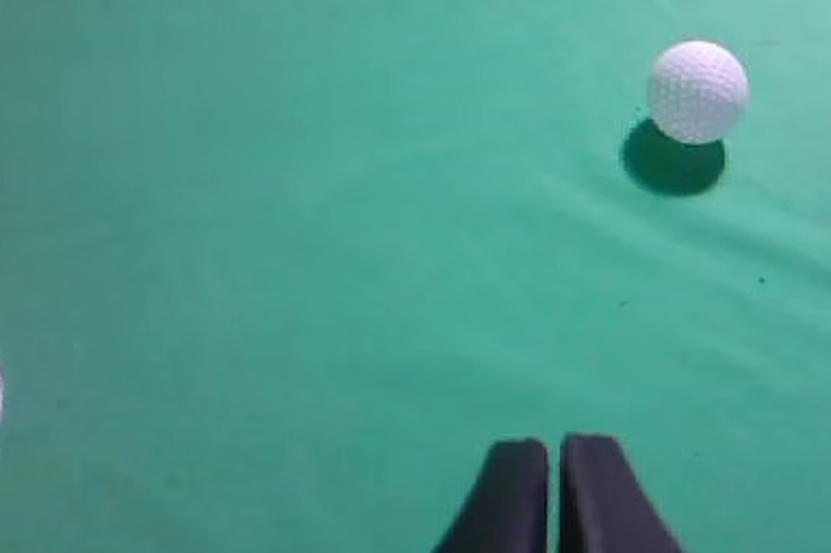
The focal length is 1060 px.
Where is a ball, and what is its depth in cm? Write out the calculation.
Location: (699, 85)
Edges: (698, 42), (698, 144)
Apparent span = 144 - 42 = 102 px
True span ≈ 3.9 cm
Distance from the camera = focal length * true span / apparent span = 1060 * 3.9 / 102 = 40.5 cm
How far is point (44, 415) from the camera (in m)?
0.326
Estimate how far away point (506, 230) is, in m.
0.394
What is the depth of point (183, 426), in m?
0.328
